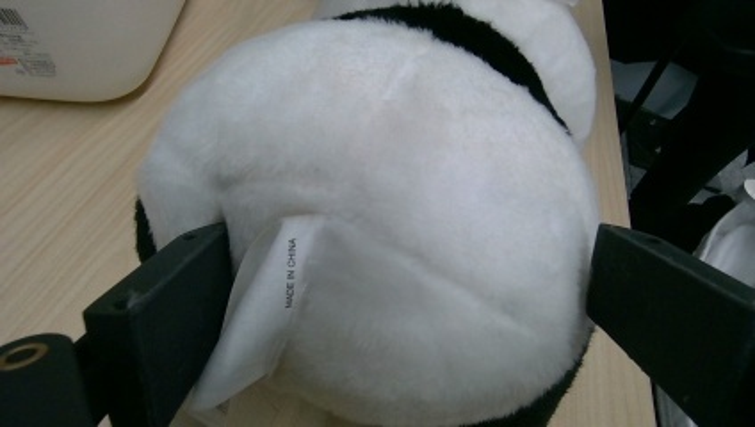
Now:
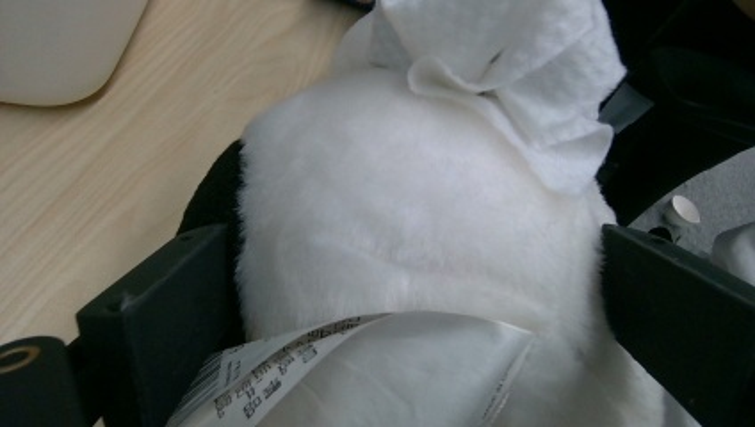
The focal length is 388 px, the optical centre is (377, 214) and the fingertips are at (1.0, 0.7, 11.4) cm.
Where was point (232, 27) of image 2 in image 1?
[259, 25]
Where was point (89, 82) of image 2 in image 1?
[131, 78]
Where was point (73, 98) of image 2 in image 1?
[117, 93]
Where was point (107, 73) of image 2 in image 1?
[148, 70]
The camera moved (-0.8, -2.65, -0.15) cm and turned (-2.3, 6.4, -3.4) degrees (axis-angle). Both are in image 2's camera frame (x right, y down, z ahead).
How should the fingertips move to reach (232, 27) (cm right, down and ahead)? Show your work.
In image 1: (259, 25)
Lens distortion: small
With the camera's turn undone = (259, 25) rotated by (2.3, -6.4, 3.4) degrees = (219, -11)
Parallax in y = -11 - 27 = -38 px
Pixels from centre = -11 - 214 = -225 px
Depth = (focal length * move down - pixels from centre * move ahead) / parallax = (388 * (-2.65) - (-225) * (-0.15)) / (-38) = (-1028.2 - 33.75) / (-38) = -1061.95 / (-38) = 27.9 cm
Right of the camera ≈ -10.5 cm
Down from the camera ≈ -13.6 cm
Offset = (right, down, depth) - fingertips = (-10.5, -13.6, 27.9) - (1.0, 0.7, 11.4) = (-11.5, -14.3, 16.5) cm
Between the fingers? no
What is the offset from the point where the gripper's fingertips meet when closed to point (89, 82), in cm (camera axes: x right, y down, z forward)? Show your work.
In image 1: (131, 78)
Lens distortion: small
With the camera's turn undone = (131, 78) rotated by (2.3, -6.4, 3.4) degrees = (71, 31)
Parallax in y = 31 - 82 = -51 px
Pixels from centre = 31 - 214 = -183 px
Depth = (focal length * move down - pixels from centre * move ahead) / parallax = (388 * (-2.65) - (-183) * (-0.15)) / (-51) = (-1028.2 - 27.45) / (-51) = -1055.65 / (-51) = 20.7 cm
Right of the camera ≈ -15.5 cm
Down from the camera ≈ -7.1 cm
Offset = (right, down, depth) - fingertips = (-15.5, -7.1, 20.7) - (1.0, 0.7, 11.4) = (-16.5, -7.8, 9.3) cm
Between the fingers? no
